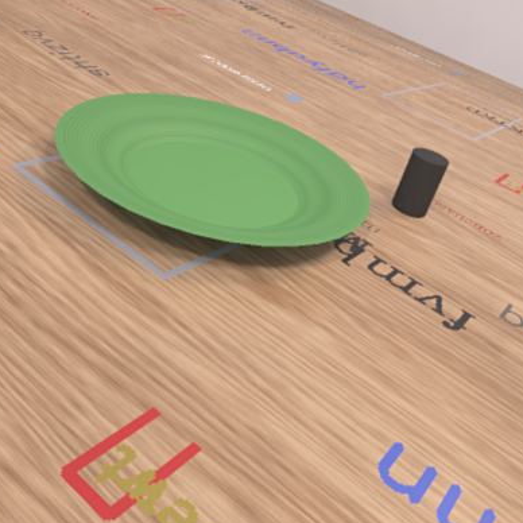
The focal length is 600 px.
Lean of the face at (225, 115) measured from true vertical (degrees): 70°
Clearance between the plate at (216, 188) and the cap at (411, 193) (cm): 2.7 cm
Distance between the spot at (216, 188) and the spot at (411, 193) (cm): 10.2 cm
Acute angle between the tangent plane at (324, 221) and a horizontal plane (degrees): 20°
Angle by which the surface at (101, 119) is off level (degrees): 20°
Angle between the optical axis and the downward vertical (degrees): 58°
